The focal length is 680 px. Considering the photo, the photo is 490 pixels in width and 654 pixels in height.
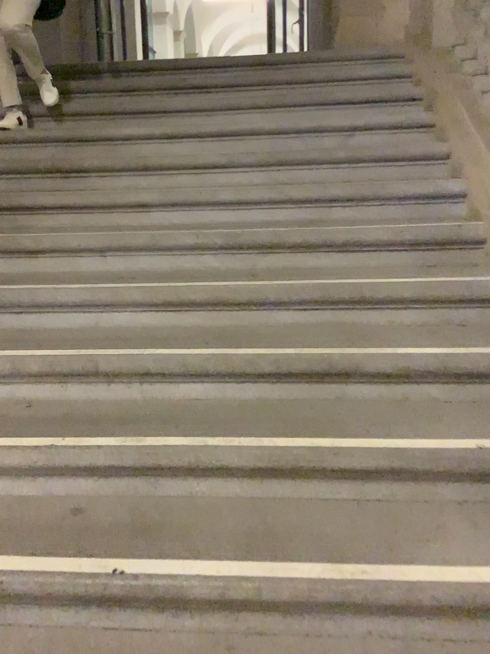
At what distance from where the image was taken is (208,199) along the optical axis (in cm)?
293

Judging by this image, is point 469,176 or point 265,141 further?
point 265,141

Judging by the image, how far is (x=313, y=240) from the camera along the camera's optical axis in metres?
2.60

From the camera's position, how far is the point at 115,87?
13.1ft

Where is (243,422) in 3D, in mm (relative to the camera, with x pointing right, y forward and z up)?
(-5, 1915, -266)

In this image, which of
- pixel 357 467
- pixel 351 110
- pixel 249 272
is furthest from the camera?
pixel 351 110

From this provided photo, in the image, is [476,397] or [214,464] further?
[476,397]

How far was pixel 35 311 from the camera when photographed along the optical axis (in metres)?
2.36

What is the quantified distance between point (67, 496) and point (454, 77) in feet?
8.90

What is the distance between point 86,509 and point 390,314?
1124 mm

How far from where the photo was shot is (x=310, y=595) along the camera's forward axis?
1.46 meters

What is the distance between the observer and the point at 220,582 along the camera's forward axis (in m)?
1.49

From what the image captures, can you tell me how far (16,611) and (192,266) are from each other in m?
1.33

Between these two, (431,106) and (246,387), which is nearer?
(246,387)

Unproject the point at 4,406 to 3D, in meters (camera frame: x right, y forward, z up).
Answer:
(-0.73, 2.04, -0.24)

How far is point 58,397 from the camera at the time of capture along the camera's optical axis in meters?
2.05

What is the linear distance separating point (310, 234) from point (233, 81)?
178 centimetres

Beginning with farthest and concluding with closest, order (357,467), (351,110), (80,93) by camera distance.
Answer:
(80,93) > (351,110) > (357,467)

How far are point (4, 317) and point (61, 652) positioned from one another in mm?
1214

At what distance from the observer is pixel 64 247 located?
2.66m

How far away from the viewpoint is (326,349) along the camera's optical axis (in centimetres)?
210

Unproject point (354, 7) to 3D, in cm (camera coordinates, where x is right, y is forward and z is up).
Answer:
(71, 427, 204)

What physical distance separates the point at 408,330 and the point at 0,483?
4.21ft
